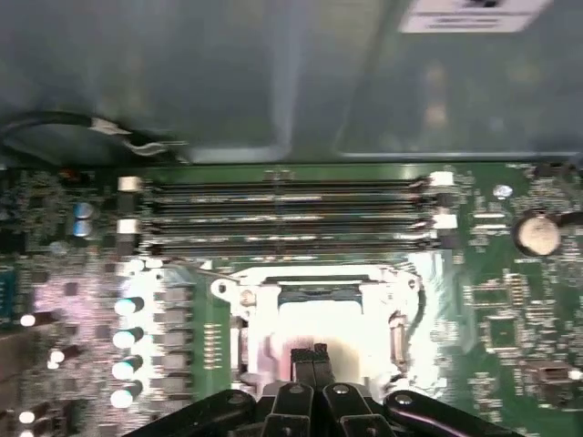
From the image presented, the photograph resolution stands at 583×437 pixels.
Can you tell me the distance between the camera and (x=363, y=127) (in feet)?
0.489

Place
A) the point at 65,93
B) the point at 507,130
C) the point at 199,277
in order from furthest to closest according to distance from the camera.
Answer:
1. the point at 199,277
2. the point at 507,130
3. the point at 65,93

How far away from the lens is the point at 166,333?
170mm

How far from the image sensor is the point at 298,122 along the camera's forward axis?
0.145 metres

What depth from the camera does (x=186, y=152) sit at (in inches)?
7.13

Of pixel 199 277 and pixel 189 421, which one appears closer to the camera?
pixel 189 421

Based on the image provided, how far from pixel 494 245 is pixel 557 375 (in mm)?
65

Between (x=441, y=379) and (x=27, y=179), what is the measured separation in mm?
231

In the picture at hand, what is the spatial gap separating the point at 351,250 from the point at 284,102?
0.277 ft

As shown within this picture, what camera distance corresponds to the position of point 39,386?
170 millimetres

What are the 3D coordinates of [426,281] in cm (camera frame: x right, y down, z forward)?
(6.9, 3.0, 18.2)

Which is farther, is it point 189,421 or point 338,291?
point 338,291

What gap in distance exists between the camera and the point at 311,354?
155mm

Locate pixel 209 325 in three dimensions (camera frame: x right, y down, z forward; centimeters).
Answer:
(-3.9, 5.0, 17.6)

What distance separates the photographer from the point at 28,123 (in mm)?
126

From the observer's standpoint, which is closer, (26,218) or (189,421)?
(189,421)

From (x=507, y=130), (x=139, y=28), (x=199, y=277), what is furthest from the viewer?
(x=199, y=277)

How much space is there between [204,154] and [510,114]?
13.6 centimetres

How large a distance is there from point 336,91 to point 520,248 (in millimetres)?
134

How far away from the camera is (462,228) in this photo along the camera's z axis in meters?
0.186

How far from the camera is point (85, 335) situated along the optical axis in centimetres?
17.4

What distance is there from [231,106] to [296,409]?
0.102m

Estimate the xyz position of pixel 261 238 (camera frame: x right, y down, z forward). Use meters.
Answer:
(-0.014, 0.008, 0.181)
